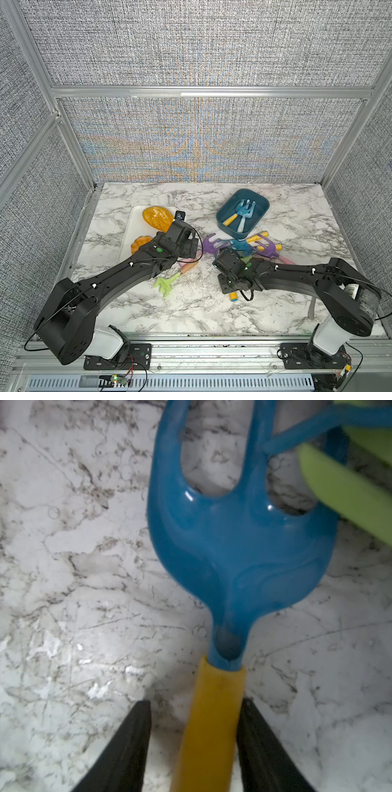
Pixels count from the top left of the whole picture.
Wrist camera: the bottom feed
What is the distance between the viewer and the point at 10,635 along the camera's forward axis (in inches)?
3.87

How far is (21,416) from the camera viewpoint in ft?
0.29

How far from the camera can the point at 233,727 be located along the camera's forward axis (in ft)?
0.27

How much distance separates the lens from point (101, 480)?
0.09m

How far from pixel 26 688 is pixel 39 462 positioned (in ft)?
0.31

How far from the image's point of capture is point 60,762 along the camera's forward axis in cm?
10.4

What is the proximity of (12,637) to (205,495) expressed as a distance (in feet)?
0.34

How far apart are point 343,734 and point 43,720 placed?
0.14m

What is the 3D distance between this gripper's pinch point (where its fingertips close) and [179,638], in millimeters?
31

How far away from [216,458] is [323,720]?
0.388 feet

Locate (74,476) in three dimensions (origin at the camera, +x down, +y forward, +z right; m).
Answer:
(-0.048, 0.092, -0.052)

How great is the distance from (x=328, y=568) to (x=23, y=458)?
138 millimetres

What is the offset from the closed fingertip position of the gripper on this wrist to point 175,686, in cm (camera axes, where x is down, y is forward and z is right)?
(-1.0, 0.4, -0.8)

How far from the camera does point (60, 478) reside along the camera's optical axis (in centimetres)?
9.2

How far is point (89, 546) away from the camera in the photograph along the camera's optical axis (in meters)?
0.10

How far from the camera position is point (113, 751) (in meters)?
0.07

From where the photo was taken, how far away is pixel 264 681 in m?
0.10

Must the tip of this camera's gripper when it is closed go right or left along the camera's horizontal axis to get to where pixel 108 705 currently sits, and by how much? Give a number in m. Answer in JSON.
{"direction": "left", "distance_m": 0.039}

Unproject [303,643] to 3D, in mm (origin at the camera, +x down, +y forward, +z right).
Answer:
(19, 99, 48)

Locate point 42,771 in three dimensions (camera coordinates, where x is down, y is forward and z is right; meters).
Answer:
(0.077, 0.105, -0.073)

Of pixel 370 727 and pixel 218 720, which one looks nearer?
pixel 218 720

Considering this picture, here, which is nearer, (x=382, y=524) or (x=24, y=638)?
(x=382, y=524)

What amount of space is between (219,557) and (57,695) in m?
0.09
